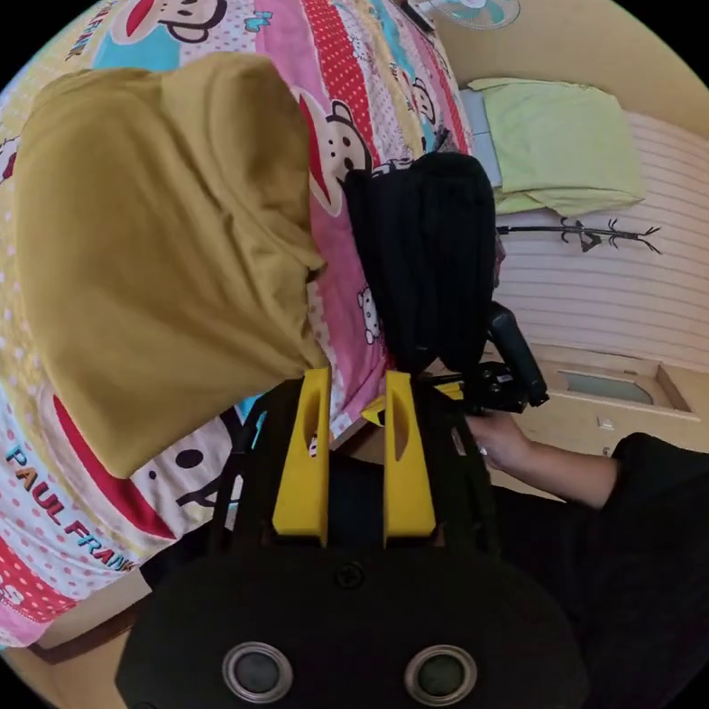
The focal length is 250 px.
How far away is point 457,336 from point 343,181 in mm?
263

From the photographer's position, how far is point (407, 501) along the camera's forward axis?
0.064 meters

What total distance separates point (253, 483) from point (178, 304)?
152mm

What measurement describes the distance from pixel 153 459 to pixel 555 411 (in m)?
1.745

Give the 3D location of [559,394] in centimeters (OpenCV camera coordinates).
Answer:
(128.9, 22.5, 127.1)

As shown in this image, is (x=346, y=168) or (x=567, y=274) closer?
(x=346, y=168)

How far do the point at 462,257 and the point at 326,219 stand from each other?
0.558 ft

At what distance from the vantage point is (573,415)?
3.708 ft

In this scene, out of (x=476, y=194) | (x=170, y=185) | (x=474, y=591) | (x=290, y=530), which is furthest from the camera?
(x=476, y=194)

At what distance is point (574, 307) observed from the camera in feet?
5.371

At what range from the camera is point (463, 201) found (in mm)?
259

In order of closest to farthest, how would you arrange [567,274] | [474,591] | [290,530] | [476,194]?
[474,591], [290,530], [476,194], [567,274]

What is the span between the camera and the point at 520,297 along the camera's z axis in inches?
75.73

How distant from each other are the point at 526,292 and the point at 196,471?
95.46 inches

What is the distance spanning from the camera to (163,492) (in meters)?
0.156

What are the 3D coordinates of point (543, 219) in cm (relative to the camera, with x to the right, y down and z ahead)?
(143.4, -107.4, 148.5)

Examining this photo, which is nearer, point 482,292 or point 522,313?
point 482,292

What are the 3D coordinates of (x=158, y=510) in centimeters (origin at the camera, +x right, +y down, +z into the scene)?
(-16.7, 12.6, 14.9)

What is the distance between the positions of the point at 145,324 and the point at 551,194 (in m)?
2.152

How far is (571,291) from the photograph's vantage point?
62.98 inches

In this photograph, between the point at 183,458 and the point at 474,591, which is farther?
the point at 183,458

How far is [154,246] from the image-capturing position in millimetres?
142

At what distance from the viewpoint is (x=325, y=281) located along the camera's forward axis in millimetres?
282
